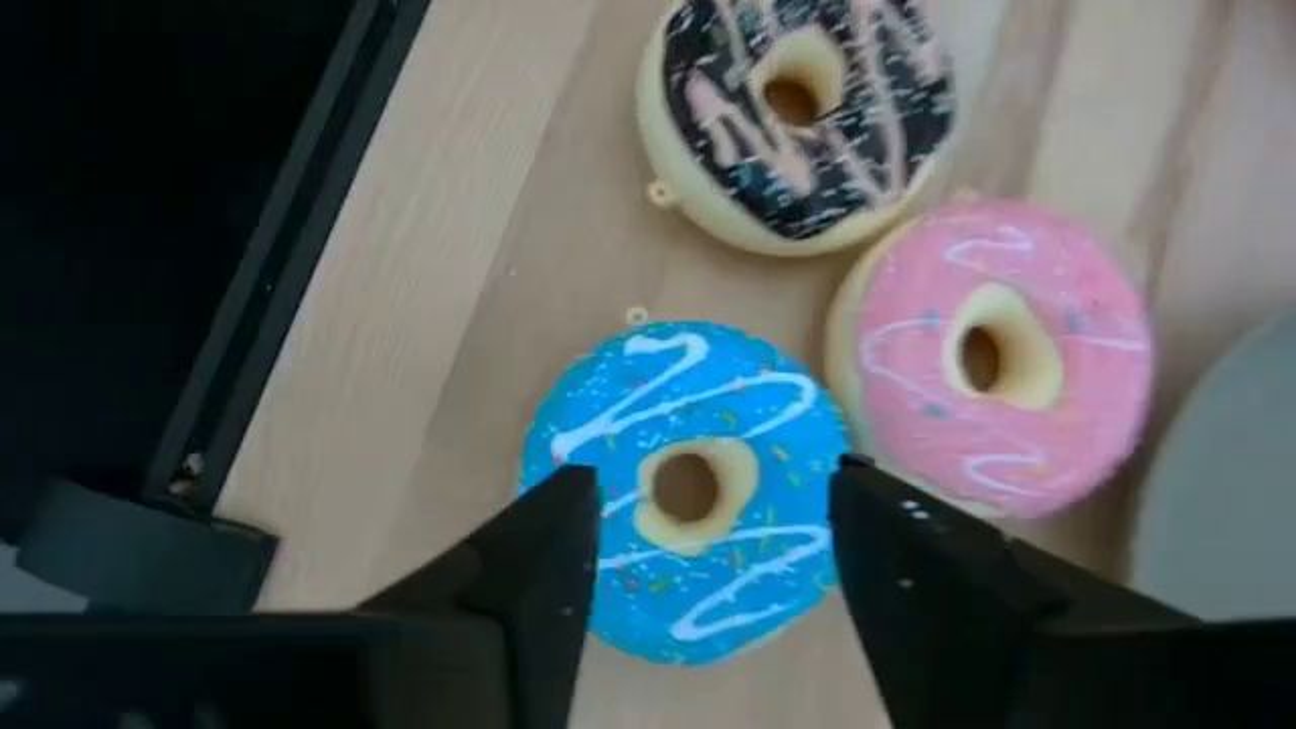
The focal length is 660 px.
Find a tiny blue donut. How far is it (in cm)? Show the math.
Location: (685, 387)
Endpoints: (619, 336), (774, 632)
Span in pixels = √((774 − 619)² + (632 − 336)²) = 334 px
Actual span ≈ 7.1 cm
Distance = focal length × actual span ÷ span in pixels = 660 × 7.1 ÷ 334 = 14.0 cm
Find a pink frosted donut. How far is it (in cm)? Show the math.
Location: (993, 276)
Endpoints: (850, 279), (1141, 425)
Span in pixels = √((1141 − 850)² + (425 − 279)²) = 326 px
Actual span ≈ 7.6 cm
Distance = focal length × actual span ÷ span in pixels = 660 × 7.6 ÷ 326 = 15.4 cm
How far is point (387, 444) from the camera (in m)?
0.170
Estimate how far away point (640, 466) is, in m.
0.138
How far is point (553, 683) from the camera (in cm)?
7.4
